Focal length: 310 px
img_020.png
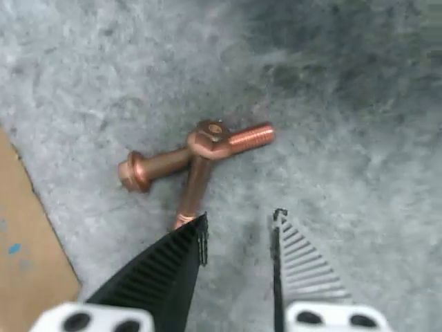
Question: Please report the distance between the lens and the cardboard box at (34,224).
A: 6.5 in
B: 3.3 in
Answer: A: 6.5 in

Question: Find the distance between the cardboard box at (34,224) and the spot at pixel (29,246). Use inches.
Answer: 0.5 in

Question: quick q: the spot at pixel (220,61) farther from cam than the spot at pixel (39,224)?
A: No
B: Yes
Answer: A: No

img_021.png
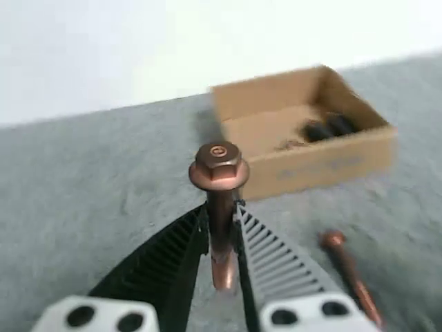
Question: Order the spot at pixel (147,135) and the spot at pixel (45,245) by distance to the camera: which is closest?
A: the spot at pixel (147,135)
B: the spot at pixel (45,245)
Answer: B: the spot at pixel (45,245)

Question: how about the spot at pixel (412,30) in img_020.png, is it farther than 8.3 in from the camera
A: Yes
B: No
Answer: B: No

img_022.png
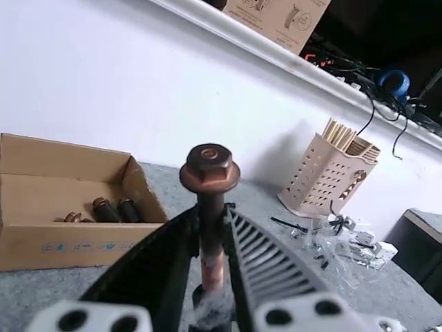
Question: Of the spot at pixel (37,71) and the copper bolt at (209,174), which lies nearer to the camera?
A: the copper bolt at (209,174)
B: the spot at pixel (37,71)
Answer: A: the copper bolt at (209,174)

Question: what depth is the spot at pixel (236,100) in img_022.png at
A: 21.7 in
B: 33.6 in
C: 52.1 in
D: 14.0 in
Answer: A: 21.7 in

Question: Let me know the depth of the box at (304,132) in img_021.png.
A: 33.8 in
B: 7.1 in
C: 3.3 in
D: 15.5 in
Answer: D: 15.5 in

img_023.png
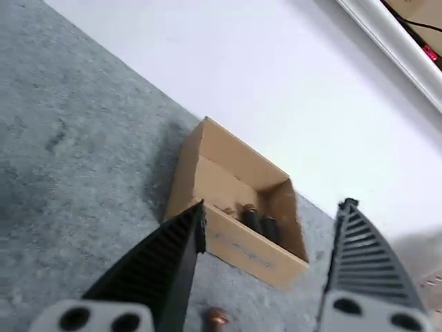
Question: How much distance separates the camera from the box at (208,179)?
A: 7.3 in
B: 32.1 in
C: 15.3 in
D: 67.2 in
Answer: C: 15.3 in

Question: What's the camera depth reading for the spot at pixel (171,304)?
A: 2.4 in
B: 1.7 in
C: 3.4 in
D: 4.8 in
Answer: C: 3.4 in

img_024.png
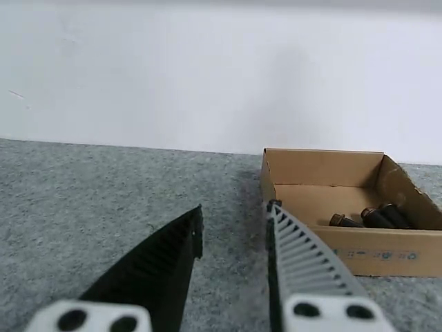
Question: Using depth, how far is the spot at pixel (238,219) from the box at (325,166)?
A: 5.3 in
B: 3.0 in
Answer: A: 5.3 in

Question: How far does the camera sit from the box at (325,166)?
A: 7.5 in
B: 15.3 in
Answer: B: 15.3 in

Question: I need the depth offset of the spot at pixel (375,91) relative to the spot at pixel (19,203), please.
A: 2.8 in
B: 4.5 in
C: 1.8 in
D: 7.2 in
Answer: A: 2.8 in

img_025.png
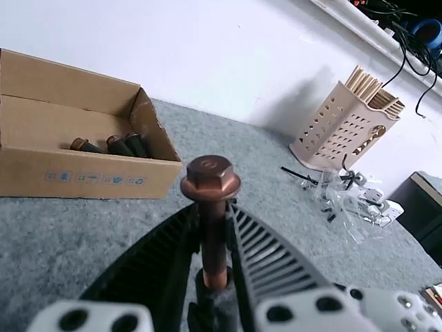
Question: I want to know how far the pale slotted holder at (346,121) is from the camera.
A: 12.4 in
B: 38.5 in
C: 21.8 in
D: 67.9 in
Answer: C: 21.8 in

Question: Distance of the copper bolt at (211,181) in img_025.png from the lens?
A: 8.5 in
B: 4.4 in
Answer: B: 4.4 in

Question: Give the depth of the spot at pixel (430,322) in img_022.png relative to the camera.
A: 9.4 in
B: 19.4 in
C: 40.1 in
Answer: B: 19.4 in

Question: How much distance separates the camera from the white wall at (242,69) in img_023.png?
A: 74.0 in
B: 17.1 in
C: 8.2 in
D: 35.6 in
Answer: B: 17.1 in

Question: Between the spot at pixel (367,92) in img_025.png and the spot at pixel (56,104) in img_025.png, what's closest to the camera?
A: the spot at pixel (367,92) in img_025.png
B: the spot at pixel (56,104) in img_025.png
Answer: B: the spot at pixel (56,104) in img_025.png

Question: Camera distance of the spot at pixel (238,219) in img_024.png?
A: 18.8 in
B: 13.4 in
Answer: B: 13.4 in

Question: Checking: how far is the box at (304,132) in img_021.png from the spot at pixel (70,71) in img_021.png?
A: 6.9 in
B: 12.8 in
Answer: B: 12.8 in

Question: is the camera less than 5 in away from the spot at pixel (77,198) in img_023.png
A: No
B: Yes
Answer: A: No

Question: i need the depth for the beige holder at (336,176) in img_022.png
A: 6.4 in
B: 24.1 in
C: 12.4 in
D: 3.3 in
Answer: B: 24.1 in

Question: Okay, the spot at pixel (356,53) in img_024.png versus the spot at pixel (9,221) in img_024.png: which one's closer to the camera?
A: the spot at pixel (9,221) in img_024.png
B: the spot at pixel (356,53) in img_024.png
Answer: A: the spot at pixel (9,221) in img_024.png

